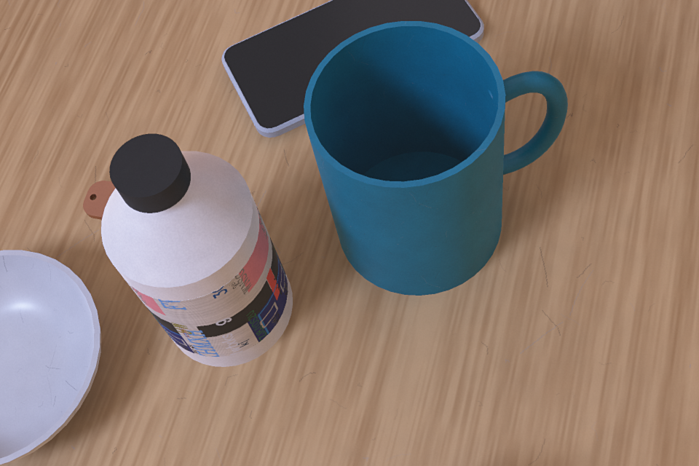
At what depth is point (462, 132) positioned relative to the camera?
50.3 cm

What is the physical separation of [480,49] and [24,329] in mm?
282

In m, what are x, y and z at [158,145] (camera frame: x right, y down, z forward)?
(-0.077, -0.035, 0.390)

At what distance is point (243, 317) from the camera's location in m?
0.455

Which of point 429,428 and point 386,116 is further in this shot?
point 386,116

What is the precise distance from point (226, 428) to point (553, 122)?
0.221 m

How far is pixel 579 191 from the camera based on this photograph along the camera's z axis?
0.518 metres

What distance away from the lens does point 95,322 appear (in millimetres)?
482

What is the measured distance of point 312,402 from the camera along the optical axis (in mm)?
482

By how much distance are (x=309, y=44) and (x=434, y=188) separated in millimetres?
203

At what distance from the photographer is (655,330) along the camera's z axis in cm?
47.7

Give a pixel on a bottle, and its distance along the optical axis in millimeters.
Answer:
[195,250], 404 millimeters

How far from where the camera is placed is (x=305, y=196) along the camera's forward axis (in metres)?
0.538

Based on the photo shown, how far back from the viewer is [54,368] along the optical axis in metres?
0.504

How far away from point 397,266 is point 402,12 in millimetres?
183

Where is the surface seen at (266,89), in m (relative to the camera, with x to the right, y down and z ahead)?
(-0.048, -0.084, 0.565)

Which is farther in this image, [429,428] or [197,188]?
[429,428]

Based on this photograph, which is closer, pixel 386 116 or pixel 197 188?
pixel 197 188
